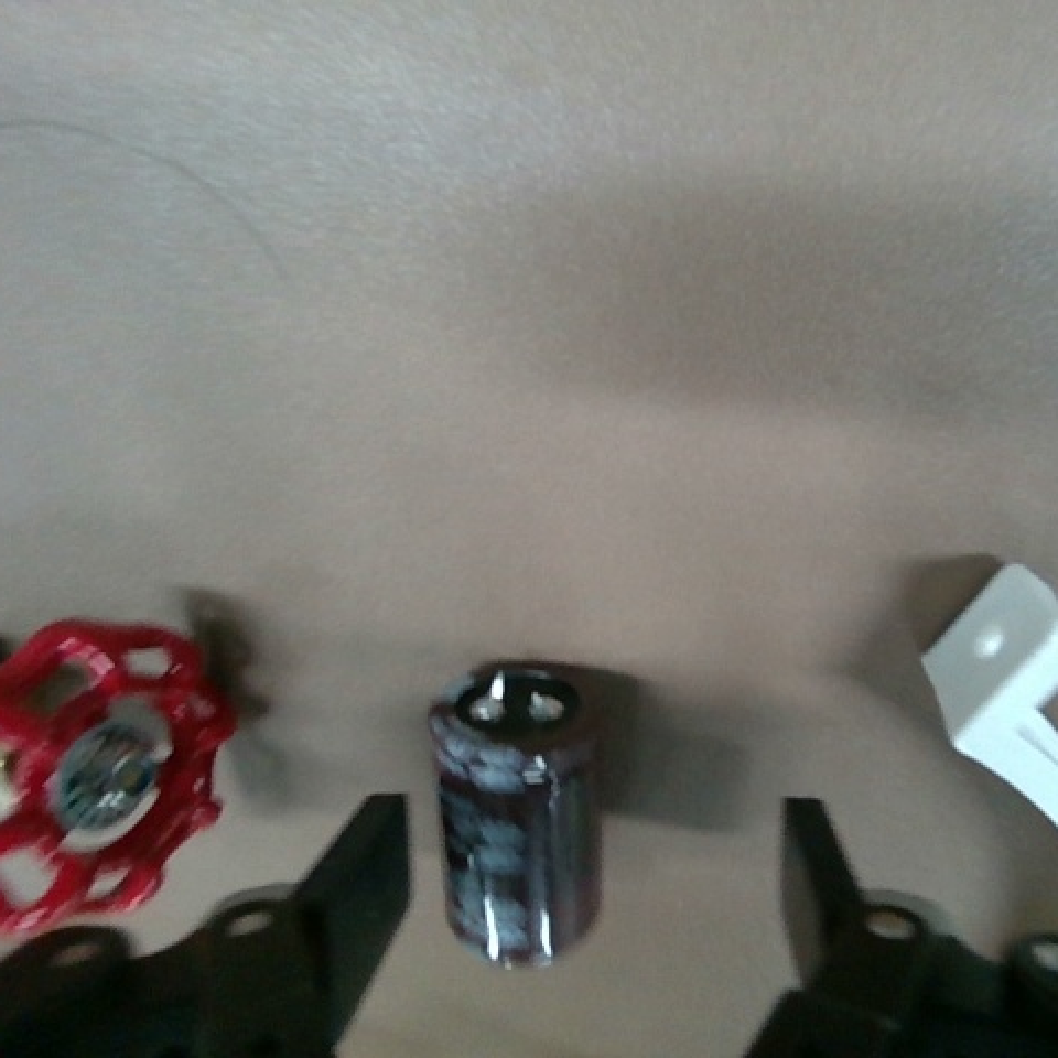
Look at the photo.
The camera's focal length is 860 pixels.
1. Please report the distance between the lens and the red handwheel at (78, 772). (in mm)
133
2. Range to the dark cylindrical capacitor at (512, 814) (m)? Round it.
0.13
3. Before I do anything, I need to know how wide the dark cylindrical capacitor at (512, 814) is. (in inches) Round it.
1
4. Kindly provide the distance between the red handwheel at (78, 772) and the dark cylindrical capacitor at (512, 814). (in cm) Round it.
7
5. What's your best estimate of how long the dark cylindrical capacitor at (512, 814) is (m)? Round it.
0.05
